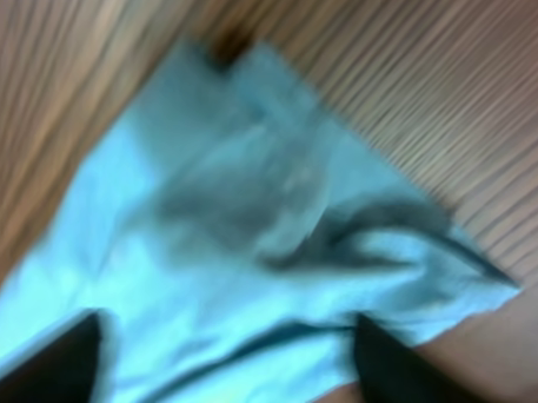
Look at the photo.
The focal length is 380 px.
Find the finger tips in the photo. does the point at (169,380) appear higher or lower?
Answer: Lower.
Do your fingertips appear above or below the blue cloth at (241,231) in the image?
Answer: Below.
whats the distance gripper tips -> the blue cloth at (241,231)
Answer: About 90 millimetres.
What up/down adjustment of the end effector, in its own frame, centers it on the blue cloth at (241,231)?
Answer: Down by 23 millimetres.
